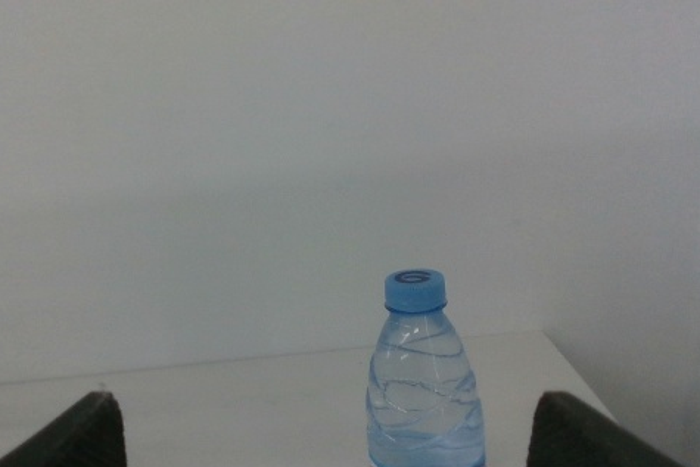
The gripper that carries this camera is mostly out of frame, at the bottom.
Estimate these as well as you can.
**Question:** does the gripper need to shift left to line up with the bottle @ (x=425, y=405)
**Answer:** no

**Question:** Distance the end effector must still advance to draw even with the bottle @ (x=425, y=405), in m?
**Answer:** 0.205 metres

